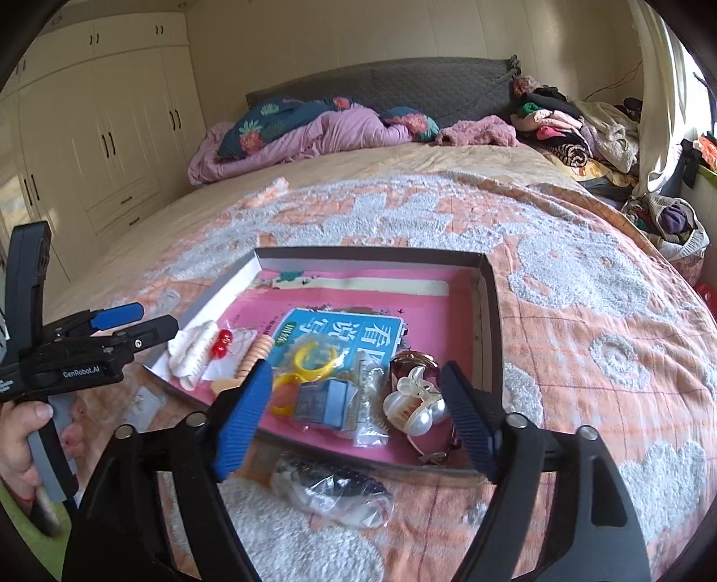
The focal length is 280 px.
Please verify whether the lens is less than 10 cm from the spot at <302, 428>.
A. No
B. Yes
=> A
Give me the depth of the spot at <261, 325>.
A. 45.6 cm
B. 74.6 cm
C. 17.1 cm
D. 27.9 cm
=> D
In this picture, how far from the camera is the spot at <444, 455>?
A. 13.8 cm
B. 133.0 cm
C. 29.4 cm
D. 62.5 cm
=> A
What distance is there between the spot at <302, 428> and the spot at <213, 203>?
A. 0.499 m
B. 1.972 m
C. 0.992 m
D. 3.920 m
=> C
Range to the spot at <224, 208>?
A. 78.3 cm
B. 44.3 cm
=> A
